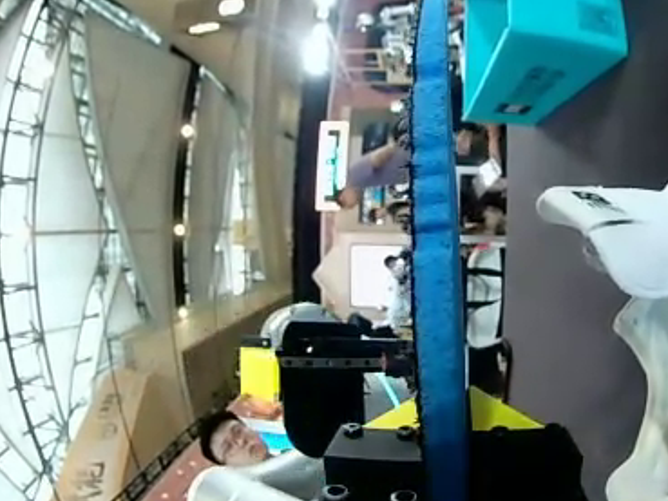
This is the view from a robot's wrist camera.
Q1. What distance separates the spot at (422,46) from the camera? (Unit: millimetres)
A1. 85 mm, roughly.

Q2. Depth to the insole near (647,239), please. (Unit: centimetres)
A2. About 10.3 cm.

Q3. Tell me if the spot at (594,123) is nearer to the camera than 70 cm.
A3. Yes.

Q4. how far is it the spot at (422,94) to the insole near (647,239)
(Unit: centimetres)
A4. Close to 10.0 cm.

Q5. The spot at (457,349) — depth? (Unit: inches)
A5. About 2.8 in.

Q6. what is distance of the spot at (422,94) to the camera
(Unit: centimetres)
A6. Looks like 8.2 cm.

